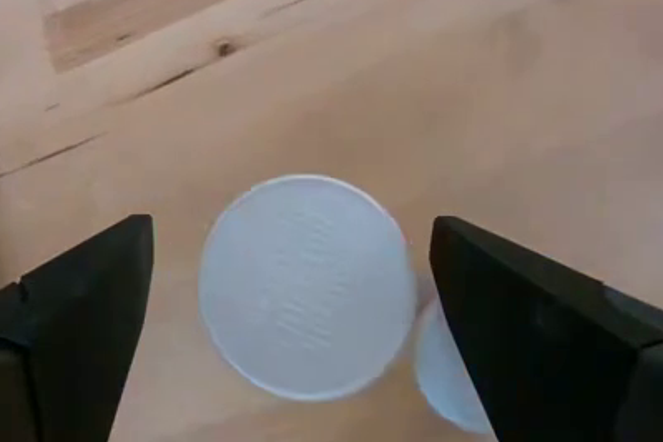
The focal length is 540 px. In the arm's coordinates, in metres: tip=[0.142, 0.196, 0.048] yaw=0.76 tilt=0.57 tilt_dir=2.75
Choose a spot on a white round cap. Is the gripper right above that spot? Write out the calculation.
White round cap: pixel (308, 286)
Going straight down, the gripper lands at: (304, 242)
Error right in the image ≈ 0.002 m
Error up in the image ≈ -0.008 m
Image right, in the arm's axes = (cos(yaw), sin(yaw)) = (cos(0.76), sin(0.76)) = (0.725, 0.689)
Image up, in the arm's axes = (-sin(yaw), cos(yaw)) = (-0.689, 0.725)
Move = error right × image right + error up × image up = 0.002 × (0.725, 0.689) + (-0.008) × (-0.689, 0.725) = (0.007, -0.004) m
Target = tip + move = (0.142, 0.196) + (0.007, -0.004) = (0.149, 0.192) m
Length of the move = √(0.007² + (-0.004)²) = 0.008 m
Lined up (within 0.02 m)? 0.008 < 0.02, so yes
